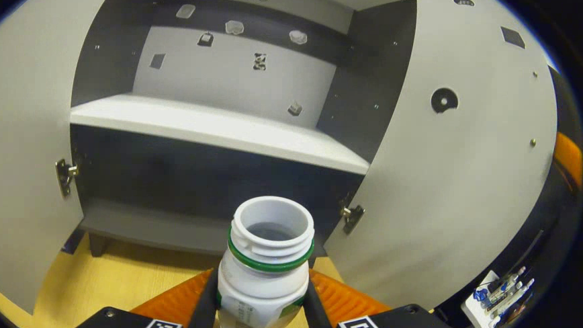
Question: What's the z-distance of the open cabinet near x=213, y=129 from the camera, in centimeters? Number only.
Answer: 28.2

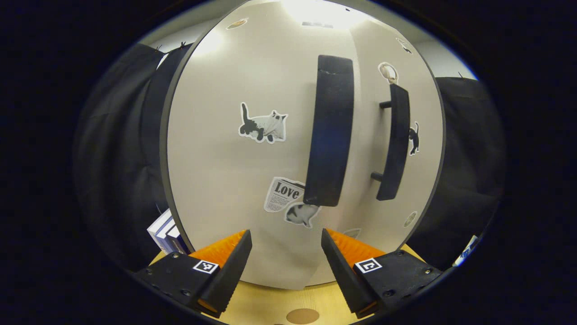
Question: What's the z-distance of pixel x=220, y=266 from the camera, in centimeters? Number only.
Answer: 6.7

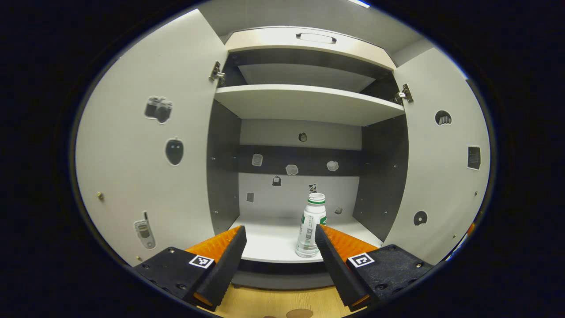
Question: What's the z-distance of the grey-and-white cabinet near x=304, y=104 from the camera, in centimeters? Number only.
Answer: 35.0

